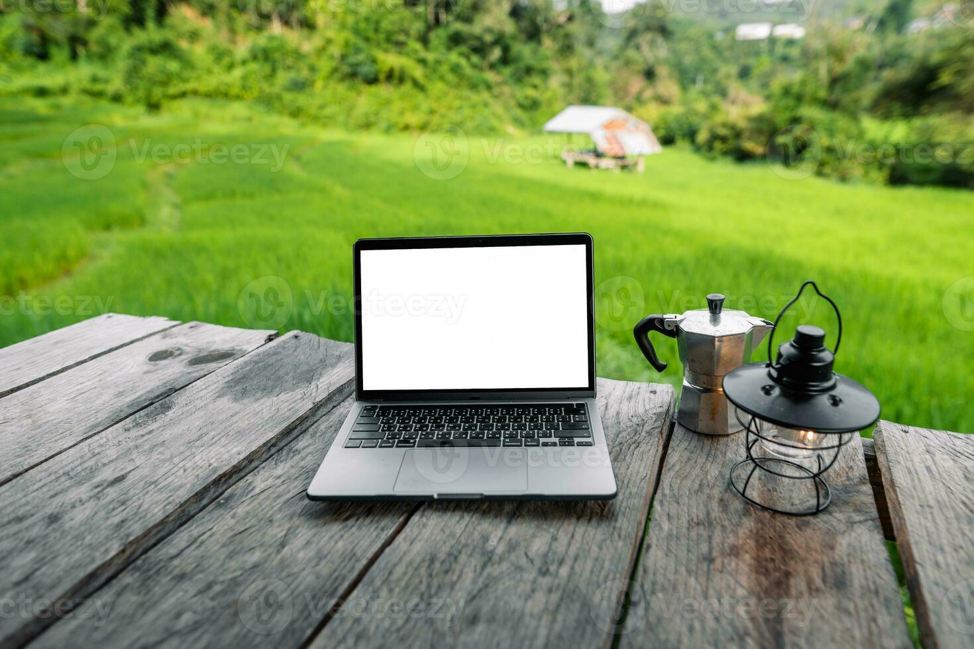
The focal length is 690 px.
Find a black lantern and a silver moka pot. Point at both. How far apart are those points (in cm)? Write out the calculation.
Black lantern: pixel (796, 419), depth: about 62.2 cm
Silver moka pot: pixel (705, 358), depth: about 78.6 cm
Gap in the image plane: about 5.5 cm
Depth gap = 78.6 - 62.2 = 16.4 cm
Total distance = sqrt(gap in the image plane^2 + depth gap^2) = sqrt(5.5^2 + 16.4^2) = 17.3 cm
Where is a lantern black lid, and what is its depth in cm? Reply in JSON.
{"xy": [802, 389], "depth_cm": 64.0}
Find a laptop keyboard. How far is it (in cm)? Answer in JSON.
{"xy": [472, 426], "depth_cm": 80.4}
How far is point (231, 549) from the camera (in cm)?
63.4
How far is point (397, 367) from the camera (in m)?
0.872
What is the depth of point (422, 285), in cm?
88.3
